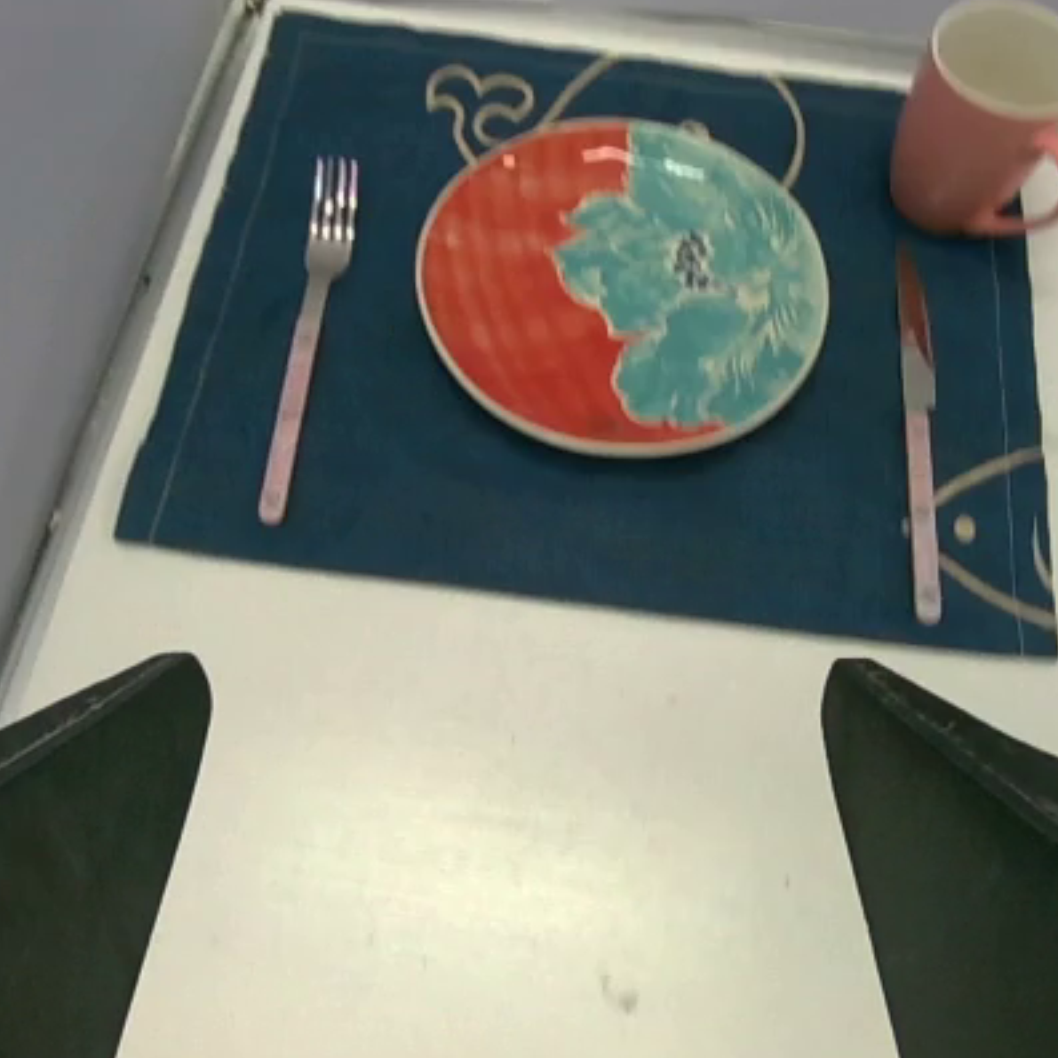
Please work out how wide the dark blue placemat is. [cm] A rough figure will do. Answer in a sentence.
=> I'd put it at 46 cm.
